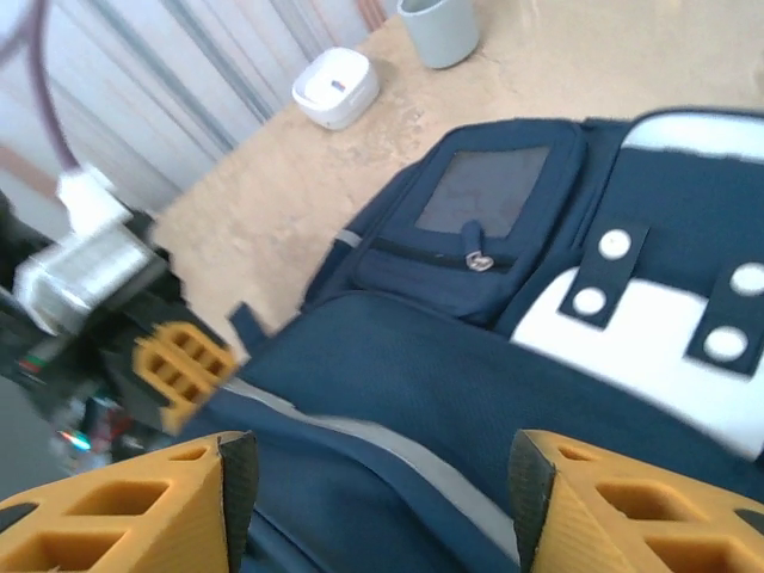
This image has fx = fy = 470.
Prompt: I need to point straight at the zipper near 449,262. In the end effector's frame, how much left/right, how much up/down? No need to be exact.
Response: right: 41 millimetres; down: 47 millimetres

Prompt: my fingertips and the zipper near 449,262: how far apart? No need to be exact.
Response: ~221 millimetres

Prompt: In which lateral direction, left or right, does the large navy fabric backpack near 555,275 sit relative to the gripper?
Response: right

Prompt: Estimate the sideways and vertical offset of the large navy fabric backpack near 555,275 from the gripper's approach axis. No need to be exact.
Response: right: 95 millimetres; down: 36 millimetres

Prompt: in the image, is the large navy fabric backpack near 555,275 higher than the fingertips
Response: yes

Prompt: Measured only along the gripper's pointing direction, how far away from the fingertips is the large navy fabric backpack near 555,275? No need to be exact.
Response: ~169 millimetres

